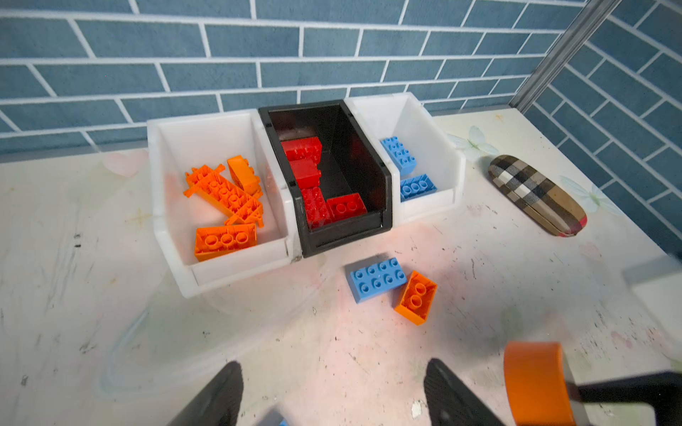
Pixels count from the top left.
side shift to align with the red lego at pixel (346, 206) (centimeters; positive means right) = 2
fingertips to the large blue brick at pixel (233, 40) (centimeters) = 38
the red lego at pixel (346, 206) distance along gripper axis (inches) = 9
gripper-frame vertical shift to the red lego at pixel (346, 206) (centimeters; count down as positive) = 3
